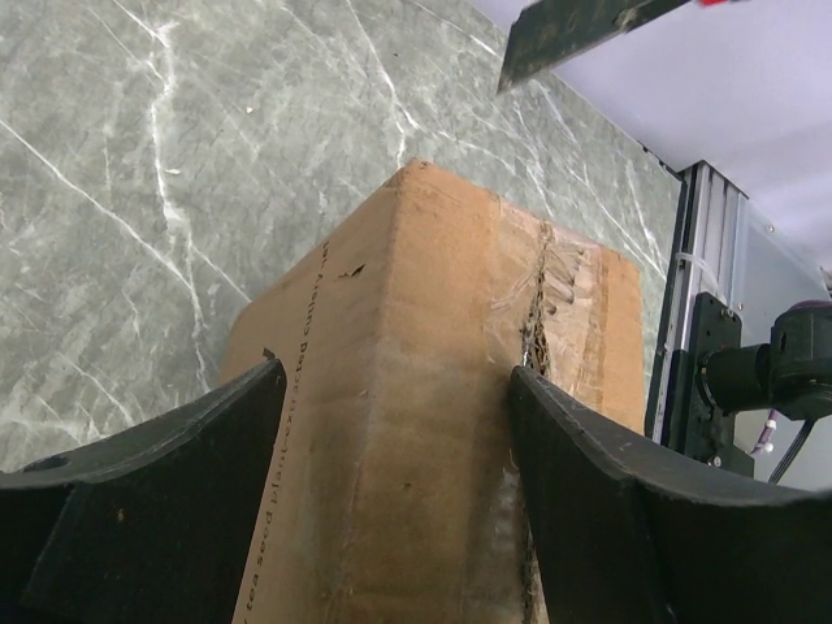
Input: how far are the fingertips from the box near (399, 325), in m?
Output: 0.023m
